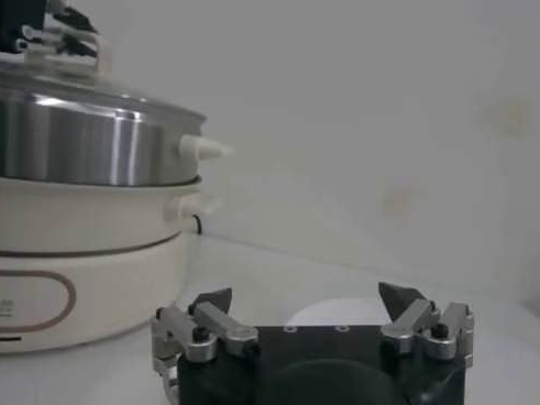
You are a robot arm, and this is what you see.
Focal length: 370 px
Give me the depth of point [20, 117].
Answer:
Approx. 0.271 metres
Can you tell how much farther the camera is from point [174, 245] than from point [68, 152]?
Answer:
Approx. 0.110 metres
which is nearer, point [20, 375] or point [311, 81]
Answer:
Point [20, 375]
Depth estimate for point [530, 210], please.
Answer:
Approx. 0.611 metres
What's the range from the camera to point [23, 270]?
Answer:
Approx. 0.297 metres
